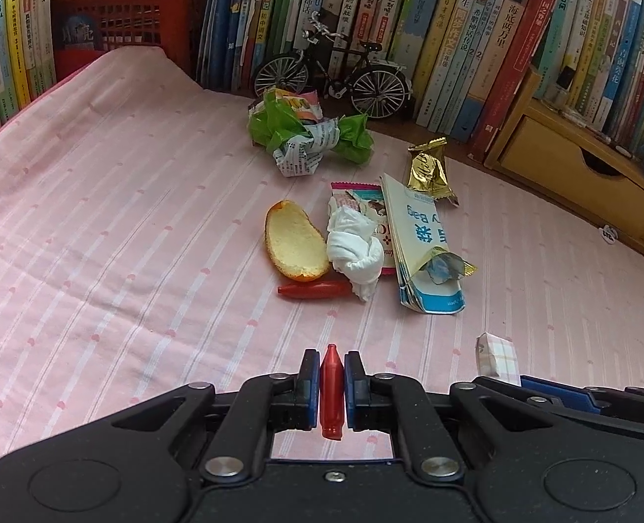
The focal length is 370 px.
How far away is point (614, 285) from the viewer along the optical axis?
0.308m

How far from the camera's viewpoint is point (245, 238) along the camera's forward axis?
259 mm

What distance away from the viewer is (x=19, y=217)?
0.760ft

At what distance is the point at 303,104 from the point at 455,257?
207 millimetres

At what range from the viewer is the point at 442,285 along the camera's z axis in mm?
260

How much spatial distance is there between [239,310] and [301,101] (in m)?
0.218

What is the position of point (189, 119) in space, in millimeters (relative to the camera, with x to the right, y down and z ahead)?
(-135, -144, 339)

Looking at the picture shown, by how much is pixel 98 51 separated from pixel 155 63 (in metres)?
0.121

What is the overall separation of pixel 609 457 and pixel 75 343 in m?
0.252

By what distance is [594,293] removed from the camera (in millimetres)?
293

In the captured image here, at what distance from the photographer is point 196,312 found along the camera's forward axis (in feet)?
0.714

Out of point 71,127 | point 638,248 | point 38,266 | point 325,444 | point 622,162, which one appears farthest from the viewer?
point 638,248

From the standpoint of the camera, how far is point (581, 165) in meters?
0.337

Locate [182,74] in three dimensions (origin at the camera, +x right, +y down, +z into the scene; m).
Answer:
(-0.159, -0.212, 0.359)

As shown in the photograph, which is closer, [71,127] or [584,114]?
[71,127]

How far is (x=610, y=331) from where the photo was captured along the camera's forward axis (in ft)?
0.874

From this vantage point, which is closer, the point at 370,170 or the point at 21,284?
the point at 21,284

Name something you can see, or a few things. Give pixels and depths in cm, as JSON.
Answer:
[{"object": "orange peel", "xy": [295, 241], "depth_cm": 25.1}, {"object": "model bicycle", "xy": [332, 79], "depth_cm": 37.9}, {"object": "red crate", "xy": [125, 29], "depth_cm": 33.0}, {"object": "pink striped cloth", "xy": [90, 236], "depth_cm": 23.5}, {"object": "crumpled white tissue", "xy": [354, 249], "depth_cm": 22.3}, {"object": "small red cap", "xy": [331, 394], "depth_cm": 12.4}]
